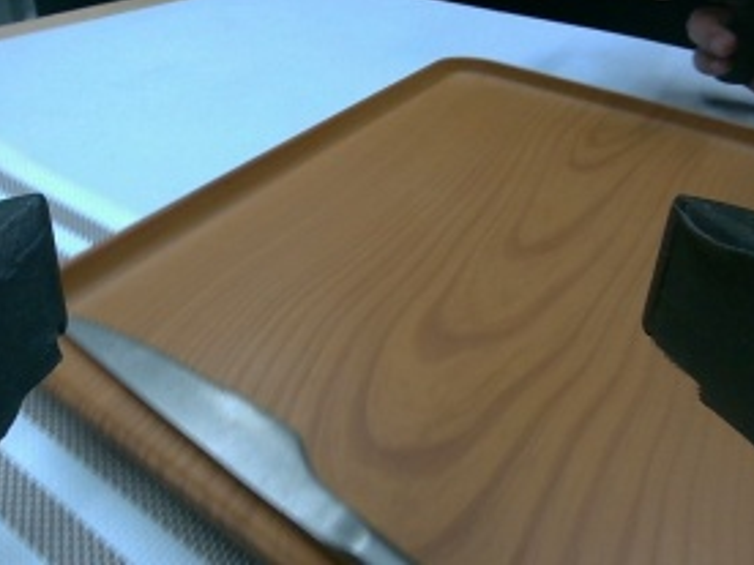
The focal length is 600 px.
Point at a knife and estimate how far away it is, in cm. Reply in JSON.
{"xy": [233, 429], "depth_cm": 17.0}
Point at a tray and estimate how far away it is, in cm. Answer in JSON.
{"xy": [394, 279], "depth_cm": 23.4}
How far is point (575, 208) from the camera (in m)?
0.291
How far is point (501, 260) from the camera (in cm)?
25.1
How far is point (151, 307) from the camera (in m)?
0.210
